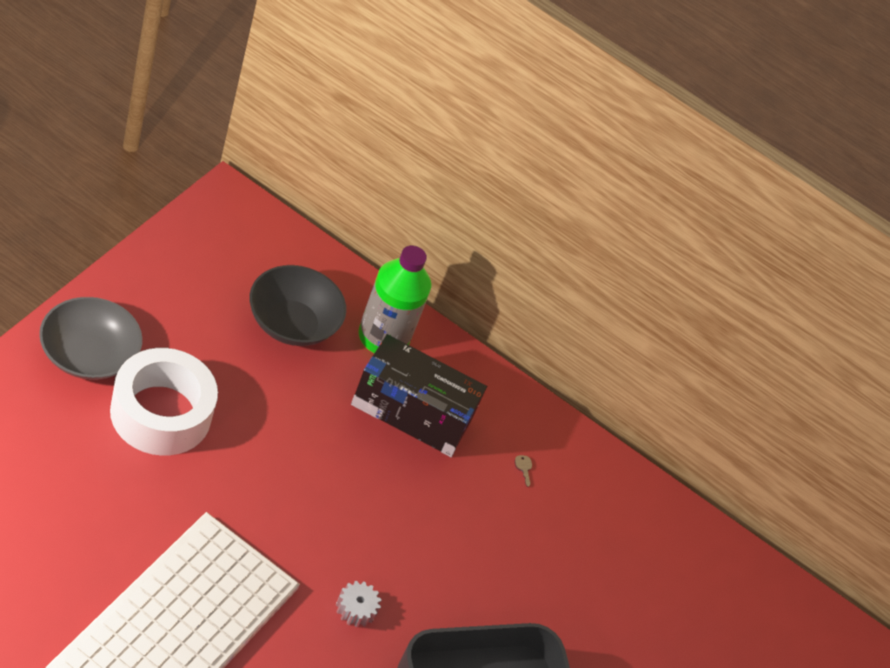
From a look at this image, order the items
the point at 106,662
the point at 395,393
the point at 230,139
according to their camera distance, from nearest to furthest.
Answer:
1. the point at 106,662
2. the point at 395,393
3. the point at 230,139

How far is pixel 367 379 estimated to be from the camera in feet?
6.42

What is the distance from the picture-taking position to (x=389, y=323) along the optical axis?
201.0cm

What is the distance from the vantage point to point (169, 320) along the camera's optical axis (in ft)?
6.58

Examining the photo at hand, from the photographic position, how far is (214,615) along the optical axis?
5.789ft

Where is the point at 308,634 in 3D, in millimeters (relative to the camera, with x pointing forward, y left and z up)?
(1798, 145, -318)

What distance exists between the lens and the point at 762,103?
12.038 ft

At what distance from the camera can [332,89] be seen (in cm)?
202.0

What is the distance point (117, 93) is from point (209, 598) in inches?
64.46

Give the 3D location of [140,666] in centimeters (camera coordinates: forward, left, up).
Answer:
(170.8, 30.6, -33.4)

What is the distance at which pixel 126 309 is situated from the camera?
6.564 feet

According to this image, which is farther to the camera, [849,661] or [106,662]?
[849,661]

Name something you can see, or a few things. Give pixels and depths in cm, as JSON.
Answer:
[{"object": "bowl", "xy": [297, 304], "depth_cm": 206.6}]

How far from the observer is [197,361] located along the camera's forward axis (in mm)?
1921

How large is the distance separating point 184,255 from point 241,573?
454mm

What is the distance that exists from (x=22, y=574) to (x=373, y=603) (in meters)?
0.37

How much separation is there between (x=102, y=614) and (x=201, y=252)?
1.712ft

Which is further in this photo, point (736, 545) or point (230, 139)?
point (230, 139)
